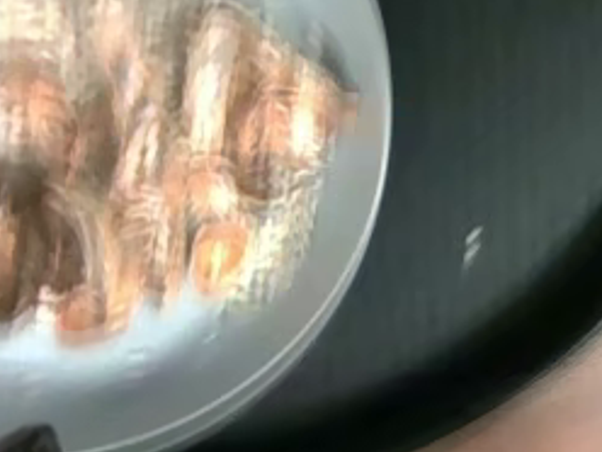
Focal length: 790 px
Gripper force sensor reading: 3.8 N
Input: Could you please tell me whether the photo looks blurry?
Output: Yes, it looks blurry.
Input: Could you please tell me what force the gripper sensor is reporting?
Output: The gripper force sensor is reporting 3.8 N.
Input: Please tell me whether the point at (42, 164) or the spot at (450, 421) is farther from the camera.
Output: the spot at (450, 421)
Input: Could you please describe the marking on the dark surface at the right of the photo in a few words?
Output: Small pale streaks
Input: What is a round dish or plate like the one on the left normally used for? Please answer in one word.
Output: Serving
